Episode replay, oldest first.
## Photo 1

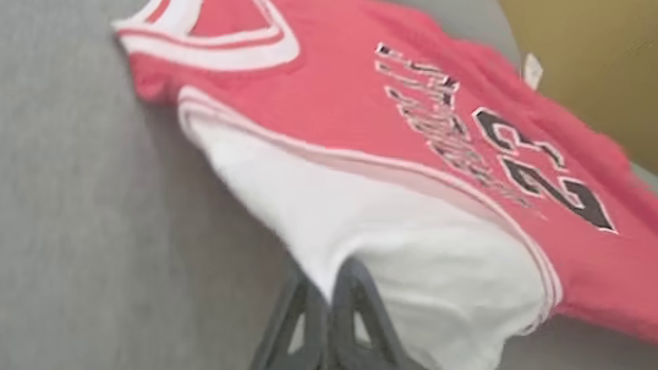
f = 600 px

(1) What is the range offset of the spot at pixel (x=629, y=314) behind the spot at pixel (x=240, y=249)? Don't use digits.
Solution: six centimetres
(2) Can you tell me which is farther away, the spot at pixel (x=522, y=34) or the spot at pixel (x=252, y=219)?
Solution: the spot at pixel (x=522, y=34)
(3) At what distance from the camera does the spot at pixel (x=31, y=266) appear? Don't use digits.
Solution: fifteen centimetres
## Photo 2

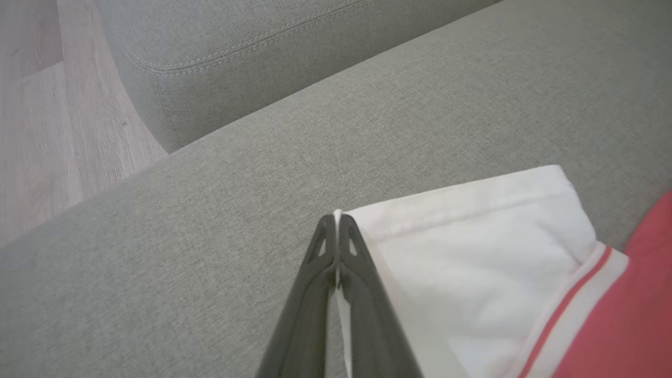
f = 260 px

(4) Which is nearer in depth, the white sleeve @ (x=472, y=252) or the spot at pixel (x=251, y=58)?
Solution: the white sleeve @ (x=472, y=252)
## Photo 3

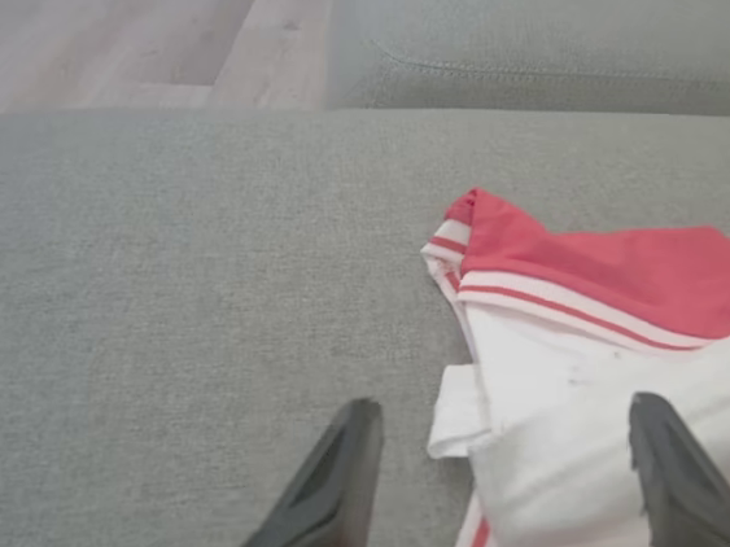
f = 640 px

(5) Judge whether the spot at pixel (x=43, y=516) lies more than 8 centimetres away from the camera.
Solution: yes
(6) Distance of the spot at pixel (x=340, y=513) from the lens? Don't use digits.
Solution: eight centimetres
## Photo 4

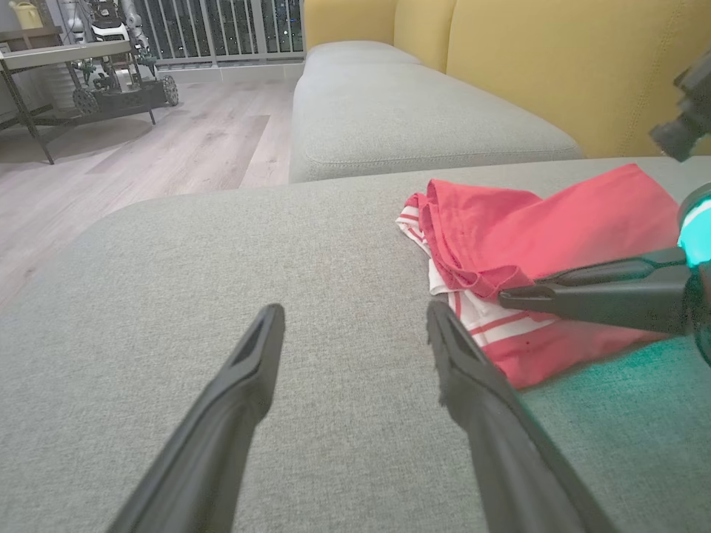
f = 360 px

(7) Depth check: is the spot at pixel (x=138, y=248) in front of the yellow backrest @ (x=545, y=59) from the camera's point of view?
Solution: yes
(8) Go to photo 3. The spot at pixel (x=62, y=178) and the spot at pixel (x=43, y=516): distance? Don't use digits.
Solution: nineteen centimetres
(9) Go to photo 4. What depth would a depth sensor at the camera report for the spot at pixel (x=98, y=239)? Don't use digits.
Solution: thirty-eight centimetres
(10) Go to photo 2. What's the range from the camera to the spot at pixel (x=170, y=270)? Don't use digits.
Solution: fourteen centimetres
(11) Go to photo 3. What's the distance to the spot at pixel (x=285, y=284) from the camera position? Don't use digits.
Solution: twenty-five centimetres
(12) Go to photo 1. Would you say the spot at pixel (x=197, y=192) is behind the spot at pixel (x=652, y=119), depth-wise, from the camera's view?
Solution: no
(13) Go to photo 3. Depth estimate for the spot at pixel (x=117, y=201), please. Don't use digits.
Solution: thirty-one centimetres
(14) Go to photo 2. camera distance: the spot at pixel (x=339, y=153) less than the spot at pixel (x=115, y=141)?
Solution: yes
